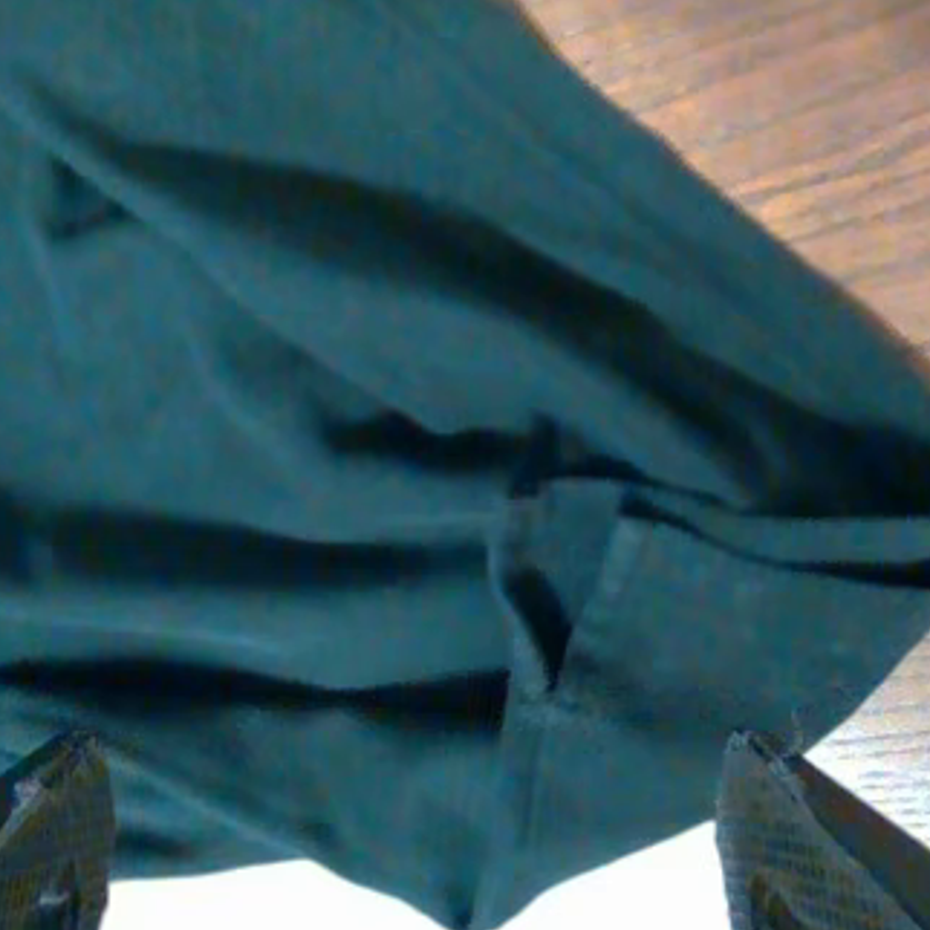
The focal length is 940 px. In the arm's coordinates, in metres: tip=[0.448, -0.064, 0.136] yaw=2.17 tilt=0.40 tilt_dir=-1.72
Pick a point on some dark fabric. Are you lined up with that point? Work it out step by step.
Dark fabric: pixel (226, 405)
Going straight down, the gripper lands at: (589, 518)
Error right in the picture ≈ -0.101 m
Error up in the picture ≈ 0.023 m
Picture right, in the arm's axes = (cos(yaw), sin(yaw)) = (cos(2.17), sin(2.17)) = (-0.564, 0.826)
Picture up, in the arm's axes = (-sin(yaw), cos(yaw)) = (-0.826, -0.564)
Move = error right * picture right + error up * picture up = -0.101 * (-0.564, 0.826) + 0.023 * (-0.826, -0.564) = (0.038, -0.096) m
Goal = tip + move = (0.448, -0.064) + (0.038, -0.096) = (0.486, -0.160) m
Length of the move = sqrt(0.038^2 + (-0.096)^2) = 0.103 m
Lined up (within 0.02 m)? 0.103 >= 0.02, so no
